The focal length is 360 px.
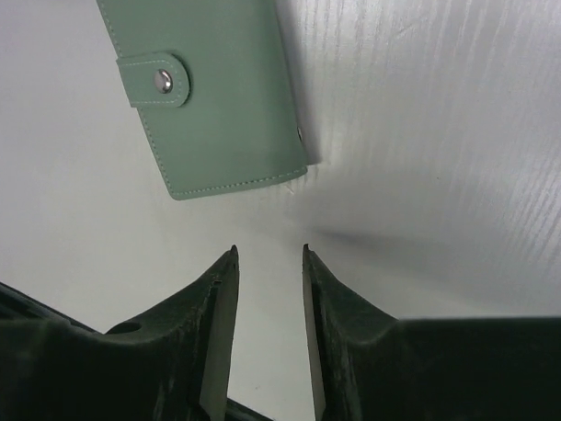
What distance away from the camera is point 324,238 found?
0.555 feet

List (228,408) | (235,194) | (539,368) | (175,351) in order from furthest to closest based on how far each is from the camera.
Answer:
(228,408) → (235,194) → (175,351) → (539,368)

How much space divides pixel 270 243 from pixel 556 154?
0.123 m

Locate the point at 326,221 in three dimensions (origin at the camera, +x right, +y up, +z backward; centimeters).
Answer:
(2.1, -0.5, -16.5)

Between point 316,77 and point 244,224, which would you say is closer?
point 316,77

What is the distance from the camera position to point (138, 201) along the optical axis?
21.7 centimetres

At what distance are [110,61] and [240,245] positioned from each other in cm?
11.8

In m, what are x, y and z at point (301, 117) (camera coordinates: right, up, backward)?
(0.009, 0.039, -0.153)

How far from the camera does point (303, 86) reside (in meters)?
0.148

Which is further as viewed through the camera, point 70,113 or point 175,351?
point 70,113

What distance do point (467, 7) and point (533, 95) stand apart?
0.036 m

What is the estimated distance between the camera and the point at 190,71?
0.146 m

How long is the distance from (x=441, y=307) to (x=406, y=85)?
0.310ft

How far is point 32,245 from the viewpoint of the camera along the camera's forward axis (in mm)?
292

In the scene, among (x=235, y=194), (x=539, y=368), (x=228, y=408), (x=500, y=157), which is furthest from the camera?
(x=228, y=408)

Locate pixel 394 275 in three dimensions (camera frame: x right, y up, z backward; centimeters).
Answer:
(5.1, -2.9, -16.0)

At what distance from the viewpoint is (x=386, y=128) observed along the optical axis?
5.48 inches

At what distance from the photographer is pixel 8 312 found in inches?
13.93

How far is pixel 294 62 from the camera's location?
0.478ft

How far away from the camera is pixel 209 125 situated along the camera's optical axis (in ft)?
0.506

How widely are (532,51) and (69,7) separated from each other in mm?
211

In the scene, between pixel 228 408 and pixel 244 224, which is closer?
pixel 244 224

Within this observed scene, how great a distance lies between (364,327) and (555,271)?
0.102m
